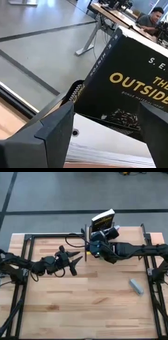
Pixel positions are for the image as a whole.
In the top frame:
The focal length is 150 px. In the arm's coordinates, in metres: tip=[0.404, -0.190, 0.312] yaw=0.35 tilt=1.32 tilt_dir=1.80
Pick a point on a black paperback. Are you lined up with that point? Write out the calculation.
Black paperback: pixel (152, 88)
Going straight down, the gripper lands at: (81, 147)
Gap right in the image ≈ 0.057 m
Gap up in the image ≈ 0.053 m
Image right, in the arm's axes = (cos(yaw), sin(yaw)) = (cos(0.35), sin(0.35)) = (0.939, 0.343)
Image up, in the arm's axes = (-sin(yaw), cos(yaw)) = (-0.343, 0.939)
Move = gap right × image right + gap up × image up = 0.057 × (0.939, 0.343) + 0.053 × (-0.343, 0.939) = (0.035, 0.069) m
Target = tip + move = (0.404, -0.190) + (0.035, 0.069) = (0.439, -0.121) m
Distance to move = √(0.035² + 0.069²) = 0.077 m
Lined up (within 0.02 m)? 0.077 ≥ 0.02, so no
